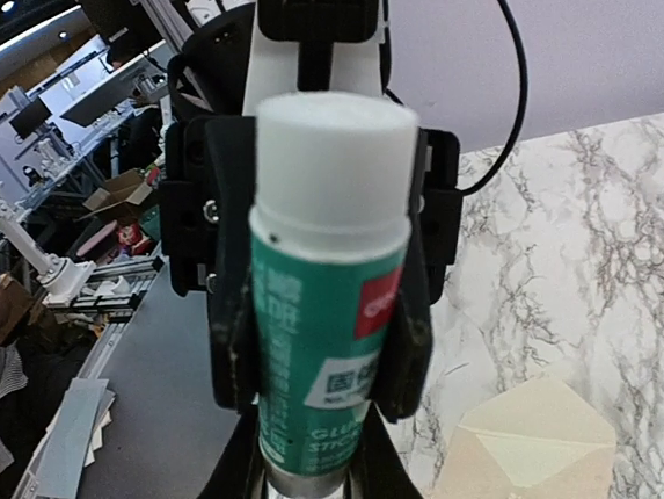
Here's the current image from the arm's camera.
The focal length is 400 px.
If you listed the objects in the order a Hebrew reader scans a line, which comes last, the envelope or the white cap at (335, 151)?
the white cap
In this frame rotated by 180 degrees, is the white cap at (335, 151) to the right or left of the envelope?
right
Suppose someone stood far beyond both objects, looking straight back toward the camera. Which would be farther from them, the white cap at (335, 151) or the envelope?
the white cap
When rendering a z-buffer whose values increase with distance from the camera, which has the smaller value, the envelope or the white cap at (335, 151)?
the white cap
